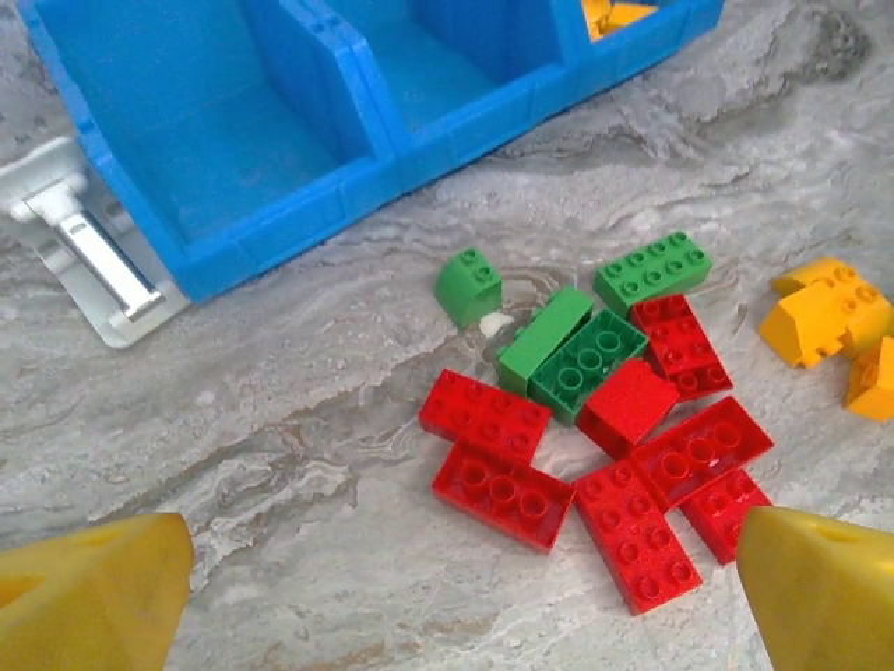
If the white bracket stays put and the small green brick at (668, 266) is nudged so they touch, which way is the small green brick at (668, 266) nudged, right or left, as the camera sees it?
Answer:
left
Working left-to-right across the frame, which of the white bracket and the small green brick at (668, 266) gets handled last, the white bracket or the small green brick at (668, 266)?
Answer:
the small green brick
